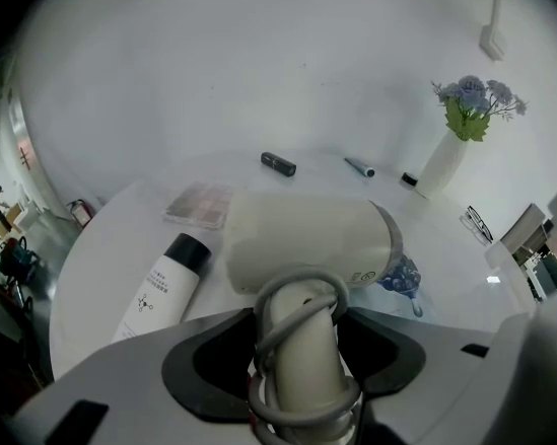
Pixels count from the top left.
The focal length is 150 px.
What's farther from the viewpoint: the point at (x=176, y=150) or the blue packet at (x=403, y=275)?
The point at (x=176, y=150).
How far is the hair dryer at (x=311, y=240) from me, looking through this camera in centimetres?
8.1 cm.
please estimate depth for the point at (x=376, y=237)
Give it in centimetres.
8.1 cm.
